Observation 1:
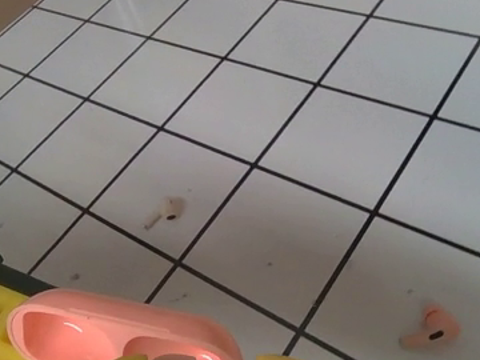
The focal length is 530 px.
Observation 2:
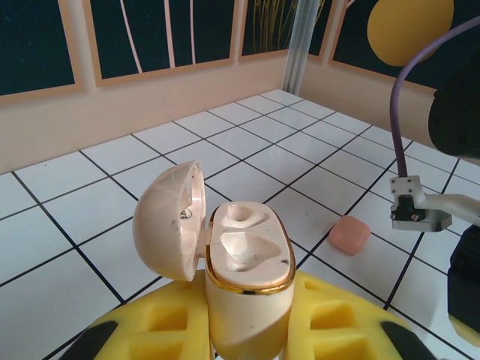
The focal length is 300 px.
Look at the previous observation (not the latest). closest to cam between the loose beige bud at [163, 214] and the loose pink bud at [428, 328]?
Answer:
The loose pink bud.
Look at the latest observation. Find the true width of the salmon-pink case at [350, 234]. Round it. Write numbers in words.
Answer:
Four centimetres.
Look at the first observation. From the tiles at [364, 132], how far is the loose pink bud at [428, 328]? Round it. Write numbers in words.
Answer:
Sixteen centimetres.
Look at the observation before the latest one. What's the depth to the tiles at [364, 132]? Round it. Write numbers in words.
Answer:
Forty-one centimetres.
